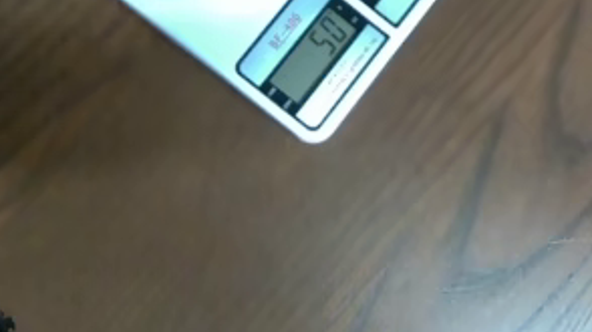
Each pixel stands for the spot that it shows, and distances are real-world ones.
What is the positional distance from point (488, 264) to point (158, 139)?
193 mm

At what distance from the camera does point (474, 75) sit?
0.367m

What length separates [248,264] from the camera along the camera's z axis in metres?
0.359

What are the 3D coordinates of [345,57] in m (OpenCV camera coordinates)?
(0.027, -0.059, 0.351)

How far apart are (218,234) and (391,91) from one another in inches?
4.88

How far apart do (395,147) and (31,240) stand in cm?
20.4

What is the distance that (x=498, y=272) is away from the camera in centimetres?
35.7

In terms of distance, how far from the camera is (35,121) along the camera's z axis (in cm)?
36.7

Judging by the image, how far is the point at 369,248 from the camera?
1.176 feet

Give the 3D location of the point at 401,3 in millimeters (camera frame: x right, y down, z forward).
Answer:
(59, -91, 355)

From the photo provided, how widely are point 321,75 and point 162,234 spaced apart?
4.77 inches

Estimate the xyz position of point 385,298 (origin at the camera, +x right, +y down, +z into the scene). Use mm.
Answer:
(49, 71, 356)

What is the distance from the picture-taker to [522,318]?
354 mm

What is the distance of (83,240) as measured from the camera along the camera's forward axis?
361mm

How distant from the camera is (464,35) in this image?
1.211ft

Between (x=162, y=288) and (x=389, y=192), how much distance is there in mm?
133

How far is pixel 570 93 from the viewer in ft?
1.199

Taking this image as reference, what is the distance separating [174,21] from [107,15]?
50 mm
